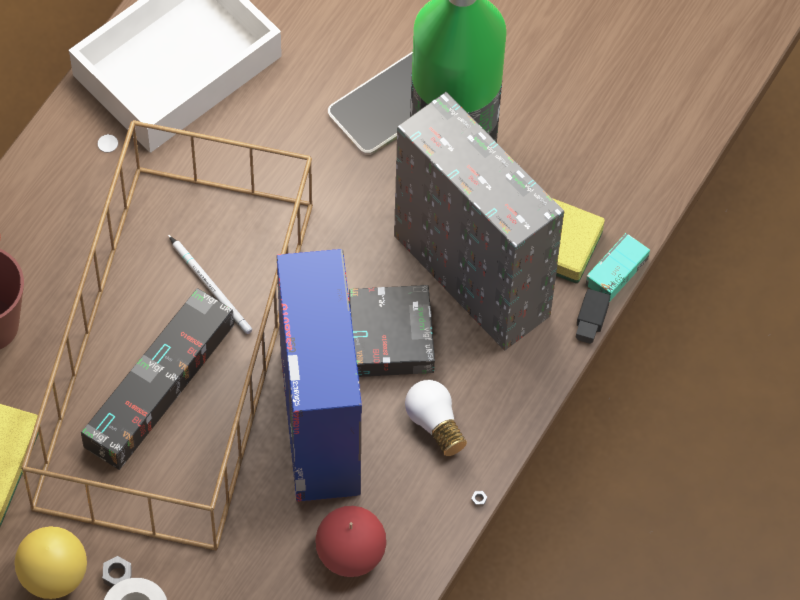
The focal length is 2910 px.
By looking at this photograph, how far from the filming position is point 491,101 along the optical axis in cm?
280.3

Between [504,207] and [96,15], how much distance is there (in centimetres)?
152.2

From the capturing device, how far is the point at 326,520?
2705mm

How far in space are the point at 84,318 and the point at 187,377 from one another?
0.12 metres

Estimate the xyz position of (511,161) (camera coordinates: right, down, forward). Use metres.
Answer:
(0.104, -0.129, 2.708)

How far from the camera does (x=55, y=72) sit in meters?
4.03

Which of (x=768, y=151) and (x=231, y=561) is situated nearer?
(x=231, y=561)

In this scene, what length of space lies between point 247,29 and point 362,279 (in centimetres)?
31.6

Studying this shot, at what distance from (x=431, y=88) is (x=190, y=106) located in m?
0.29

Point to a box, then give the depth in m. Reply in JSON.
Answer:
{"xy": [392, 330], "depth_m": 2.826}

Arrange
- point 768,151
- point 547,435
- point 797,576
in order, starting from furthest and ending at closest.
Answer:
point 768,151 > point 797,576 > point 547,435

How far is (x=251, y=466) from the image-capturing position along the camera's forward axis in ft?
9.14

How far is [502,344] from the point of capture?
284.2 centimetres

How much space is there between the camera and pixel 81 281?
277.0 centimetres

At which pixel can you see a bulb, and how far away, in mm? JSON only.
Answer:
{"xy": [435, 415], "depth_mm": 2773}

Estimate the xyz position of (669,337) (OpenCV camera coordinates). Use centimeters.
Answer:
(35.7, 5.0, 385.3)

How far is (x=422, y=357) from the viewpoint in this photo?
2.81 metres

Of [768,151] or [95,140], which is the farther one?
[768,151]

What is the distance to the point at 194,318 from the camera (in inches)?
111.07
